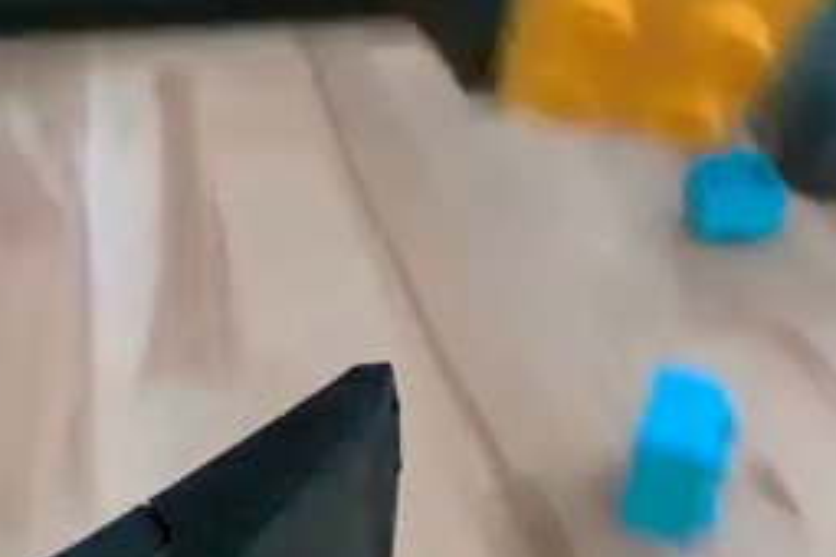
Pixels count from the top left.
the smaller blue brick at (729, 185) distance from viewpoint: 0.405 m
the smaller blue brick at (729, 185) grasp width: 0.037 m
